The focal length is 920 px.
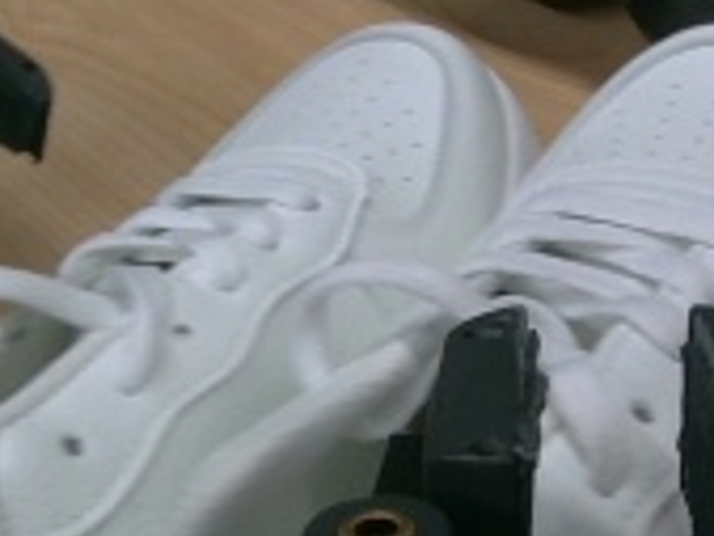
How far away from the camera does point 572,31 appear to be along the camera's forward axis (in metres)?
0.33

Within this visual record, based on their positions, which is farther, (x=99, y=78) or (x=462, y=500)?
(x=99, y=78)

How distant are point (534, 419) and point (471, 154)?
0.16 metres

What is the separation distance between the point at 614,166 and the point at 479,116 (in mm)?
61

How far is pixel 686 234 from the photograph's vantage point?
0.535 ft

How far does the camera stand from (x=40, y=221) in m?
0.38

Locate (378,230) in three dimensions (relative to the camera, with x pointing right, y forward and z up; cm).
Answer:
(0.5, 21.1, 0.8)

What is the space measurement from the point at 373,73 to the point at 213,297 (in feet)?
0.29

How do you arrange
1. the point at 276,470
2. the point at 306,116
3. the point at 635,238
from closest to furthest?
the point at 276,470 → the point at 635,238 → the point at 306,116

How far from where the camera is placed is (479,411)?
8.0cm

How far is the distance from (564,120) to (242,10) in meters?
0.18

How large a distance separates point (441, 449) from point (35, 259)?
0.31m

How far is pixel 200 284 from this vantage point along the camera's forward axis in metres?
0.19

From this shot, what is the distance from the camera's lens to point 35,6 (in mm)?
501

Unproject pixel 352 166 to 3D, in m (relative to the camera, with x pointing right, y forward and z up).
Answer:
(0.000, 0.221, 0.023)

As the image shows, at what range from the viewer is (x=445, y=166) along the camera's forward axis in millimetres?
229

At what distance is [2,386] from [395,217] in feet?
0.29

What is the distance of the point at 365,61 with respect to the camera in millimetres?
252

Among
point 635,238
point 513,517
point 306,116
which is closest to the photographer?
point 513,517

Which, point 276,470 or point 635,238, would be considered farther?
point 635,238

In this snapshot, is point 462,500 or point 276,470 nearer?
point 462,500

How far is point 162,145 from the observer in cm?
37.8

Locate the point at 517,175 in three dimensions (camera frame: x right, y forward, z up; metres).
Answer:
(0.043, 0.245, 0.025)
